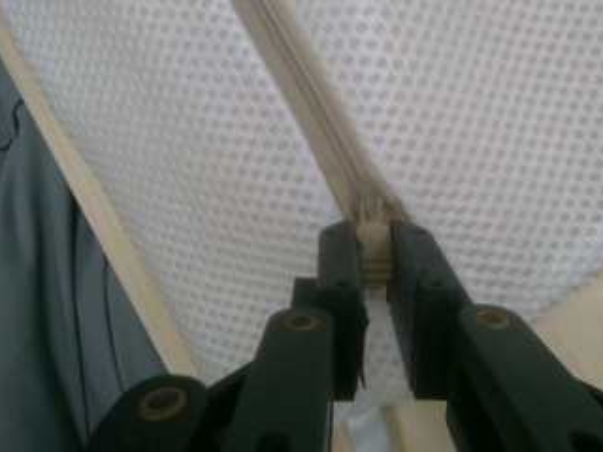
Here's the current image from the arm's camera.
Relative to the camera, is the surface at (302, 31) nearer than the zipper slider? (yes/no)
no
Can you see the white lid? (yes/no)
no
